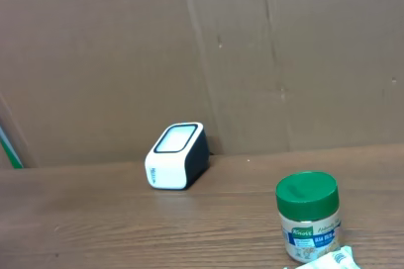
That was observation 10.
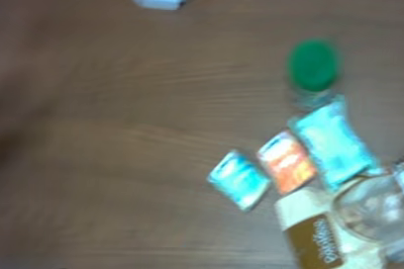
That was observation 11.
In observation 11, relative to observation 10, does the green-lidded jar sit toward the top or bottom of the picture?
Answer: top
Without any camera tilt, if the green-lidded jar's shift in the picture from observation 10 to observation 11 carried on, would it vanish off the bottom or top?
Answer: top
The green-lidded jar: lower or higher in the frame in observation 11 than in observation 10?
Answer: higher
